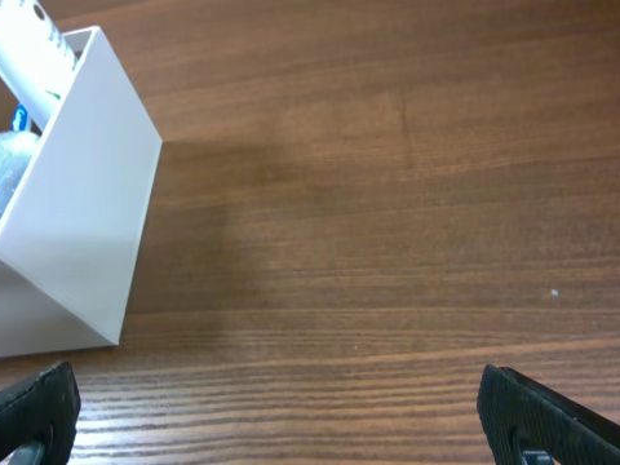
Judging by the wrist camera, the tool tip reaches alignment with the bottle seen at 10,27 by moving up.
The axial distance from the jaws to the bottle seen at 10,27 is 6.7 inches.
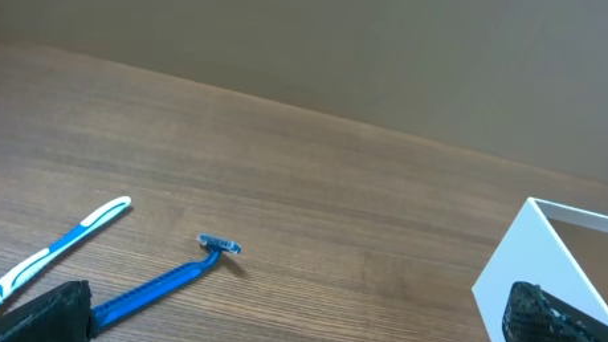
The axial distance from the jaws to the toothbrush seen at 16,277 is 5.4 inches.
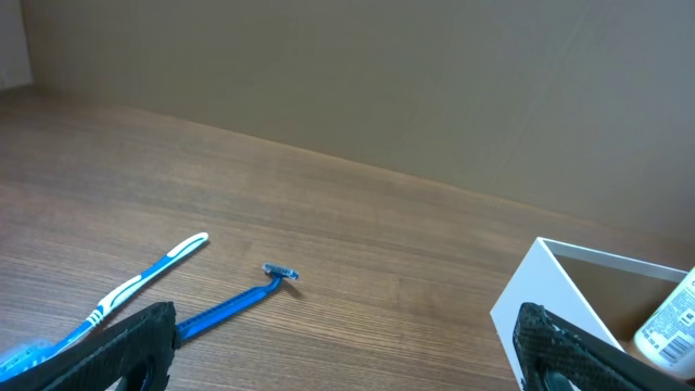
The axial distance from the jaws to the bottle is 6.3 inches.
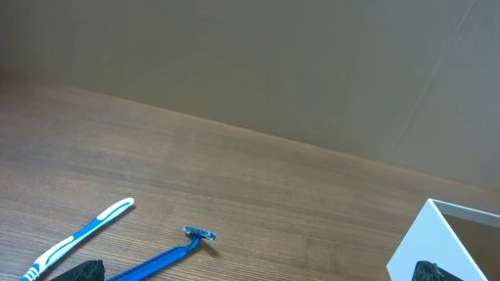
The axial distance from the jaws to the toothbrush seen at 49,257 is 5.4 inches.
